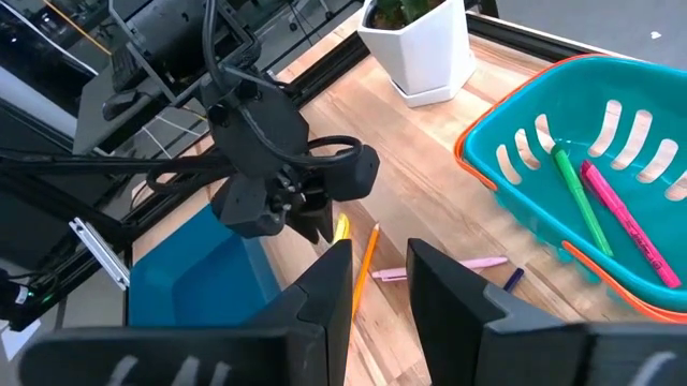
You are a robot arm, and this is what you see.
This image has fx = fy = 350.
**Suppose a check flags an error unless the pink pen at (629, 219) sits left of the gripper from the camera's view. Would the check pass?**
No

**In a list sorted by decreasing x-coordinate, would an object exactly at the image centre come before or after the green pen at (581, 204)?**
After

